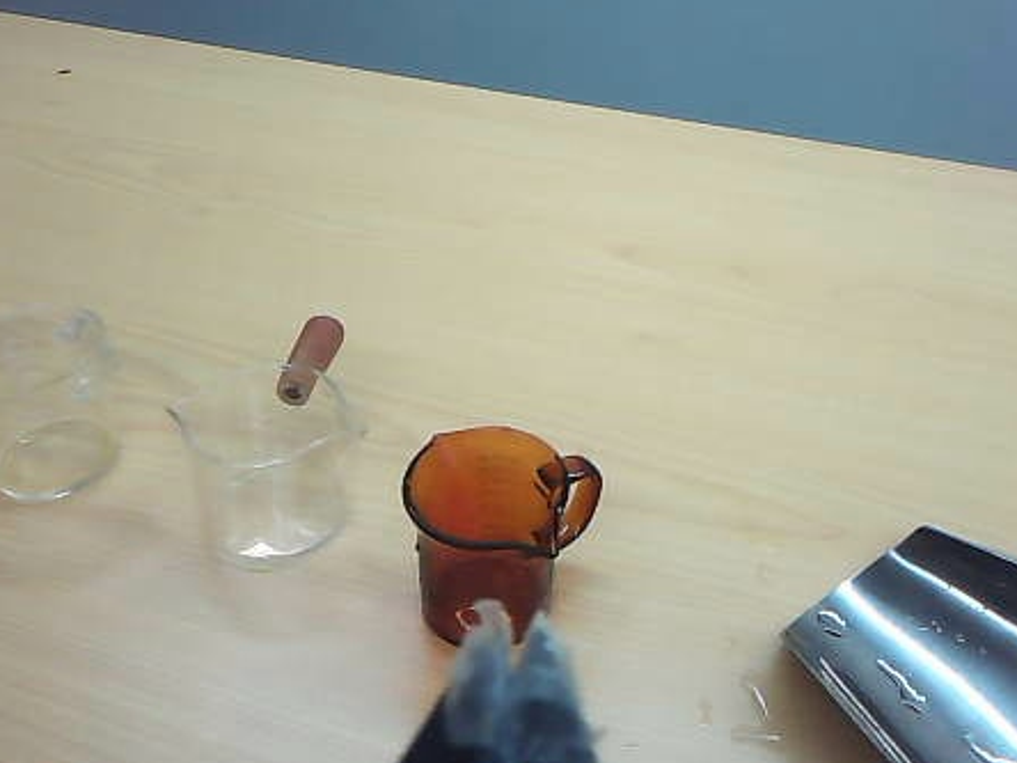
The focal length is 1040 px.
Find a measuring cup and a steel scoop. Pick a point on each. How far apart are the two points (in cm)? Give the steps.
Measuring cup: pixel (498, 500), depth ≈ 38.8 cm
Steel scoop: pixel (997, 677), depth ≈ 36.8 cm
Gap across the image ≈ 18.7 cm
Depth gap = 38.8 - 36.8 = 2.0 cm
Distance = √(gap across the image² + depth gap²) = √(18.7² + 2.0²) = 18.8 cm
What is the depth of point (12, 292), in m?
0.548
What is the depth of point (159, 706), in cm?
35.7
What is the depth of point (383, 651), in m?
0.380
